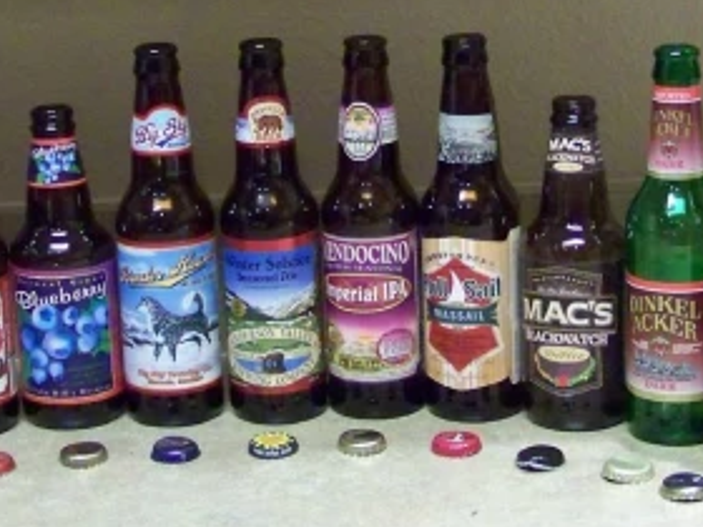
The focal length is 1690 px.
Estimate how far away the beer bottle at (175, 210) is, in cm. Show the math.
Edges: (156, 42), (178, 426)
Physical size ~ 27.1 cm
Size in the image = sqrt((178 - 156)**2 + (426 - 42)**2) = 385 px
Distance from the camera = focal length * physical size / size in the image = 1690 * 27.1 / 385 = 119.0 cm
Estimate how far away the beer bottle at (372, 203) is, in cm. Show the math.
Edges: (365, 34), (374, 418)
Physical size ~ 27.0 cm
Size in the image = sqrt((374 - 365)**2 + (418 - 34)**2) = 384 px
Distance from the camera = focal length * physical size / size in the image = 1690 * 27.0 / 384 = 118.8 cm
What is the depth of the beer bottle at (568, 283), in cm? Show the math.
Edges: (568, 94), (574, 430)
Physical size ~ 23.1 cm
Size in the image = sqrt((574 - 568)**2 + (430 - 94)**2) = 336 px
Distance from the camera = focal length * physical size / size in the image = 1690 * 23.1 / 336 = 116.2 cm
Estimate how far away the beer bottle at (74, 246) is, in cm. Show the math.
Edges: (47, 104), (78, 428)
Physical size ~ 23.1 cm
Size in the image = sqrt((78 - 47)**2 + (428 - 104)**2) = 325 px
Distance from the camera = focal length * physical size / size in the image = 1690 * 23.1 / 325 = 120.1 cm
